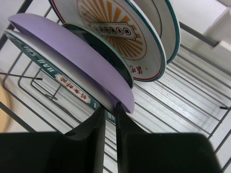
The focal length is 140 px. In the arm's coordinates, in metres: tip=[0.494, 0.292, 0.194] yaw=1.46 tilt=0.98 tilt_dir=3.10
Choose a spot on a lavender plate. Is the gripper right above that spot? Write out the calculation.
Lavender plate: pixel (72, 50)
Spot straight below the gripper: (122, 104)
Error right in the image ~ -0.031 m
Error up in the image ~ 0.052 m
Image right, in the arm's axes = (cos(yaw), sin(yaw)) = (cos(1.46), sin(1.46)) = (0.111, 0.994)
Image up, in the arm's axes = (-sin(yaw), cos(yaw)) = (-0.994, 0.111)
Move = error right * image right + error up * image up = -0.031 * (0.111, 0.994) + 0.052 * (-0.994, 0.111) = (-0.055, -0.025) m
New position = tip + move = (0.494, 0.292) + (-0.055, -0.025) = (0.439, 0.267) m
Distance to move = sqrt((-0.055)**2 + (-0.025)**2) = 0.060 m
Lined up (within 0.02 m)? 0.060 >= 0.02, so no
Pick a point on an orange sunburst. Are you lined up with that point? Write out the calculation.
Orange sunburst: pixel (119, 32)
Spot straight below the gripper: (122, 104)
Error right in the image ~ 0.007 m, ignoring height (the point only appears left of the landing spot because of the viewpoint)
Error up in the image ~ 0.097 m
Image right, in the arm's axes = (cos(yaw), sin(yaw)) = (cos(1.46), sin(1.46)) = (0.111, 0.994)
Image up, in the arm's axes = (-sin(yaw), cos(yaw)) = (-0.994, 0.111)
Move = error right * image right + error up * image up = 0.007 * (0.111, 0.994) + 0.097 * (-0.994, 0.111) = (-0.096, 0.018) m
New position = tip + move = (0.494, 0.292) + (-0.096, 0.018) = (0.398, 0.310) m
Distance to move = sqrt((-0.096)**2 + 0.018**2) = 0.098 m
Lined up (within 0.02 m)? 0.098 >= 0.02, so no
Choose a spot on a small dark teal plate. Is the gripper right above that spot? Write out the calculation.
Small dark teal plate: pixel (104, 50)
Spot straight below the gripper: (122, 104)
Error right in the image ~ -0.013 m
Error up in the image ~ 0.074 m
Image right, in the arm's axes = (cos(yaw), sin(yaw)) = (cos(1.46), sin(1.46)) = (0.111, 0.994)
Image up, in the arm's axes = (-sin(yaw), cos(yaw)) = (-0.994, 0.111)
Move = error right * image right + error up * image up = -0.013 * (0.111, 0.994) + 0.074 * (-0.994, 0.111) = (-0.075, -0.005) m
New position = tip + move = (0.494, 0.292) + (-0.075, -0.005) = (0.419, 0.287) m
Distance to move = sqrt((-0.075)**2 + (-0.005)**2) = 0.075 m
Lined up (within 0.02 m)? 0.075 >= 0.02, so no
